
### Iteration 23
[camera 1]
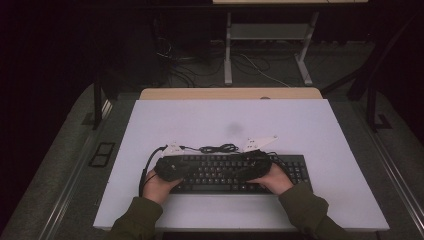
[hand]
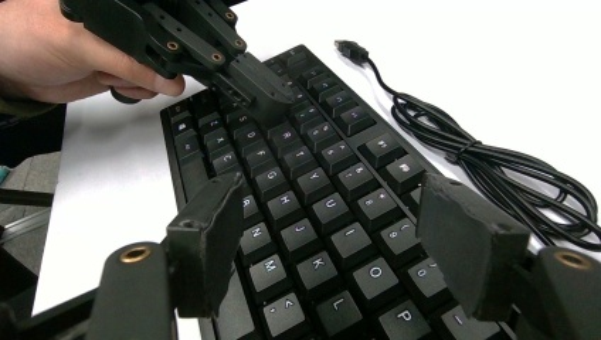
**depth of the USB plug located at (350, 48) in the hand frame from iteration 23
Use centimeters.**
25.0


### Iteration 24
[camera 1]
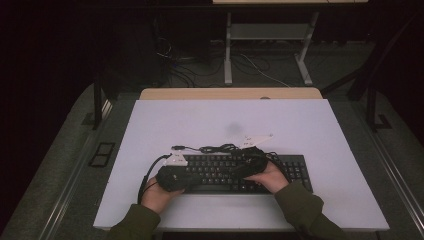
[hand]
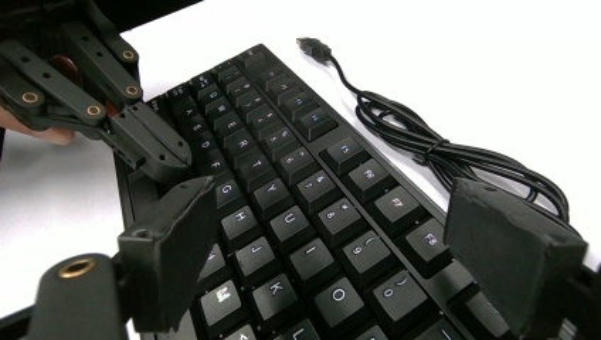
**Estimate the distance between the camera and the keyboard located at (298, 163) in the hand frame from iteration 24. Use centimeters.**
15.0

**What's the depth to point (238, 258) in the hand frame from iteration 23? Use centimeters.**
14.6

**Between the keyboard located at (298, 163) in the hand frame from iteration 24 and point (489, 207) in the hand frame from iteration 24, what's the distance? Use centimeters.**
9.1

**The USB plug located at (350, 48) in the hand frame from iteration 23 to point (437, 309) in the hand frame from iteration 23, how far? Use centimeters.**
20.4

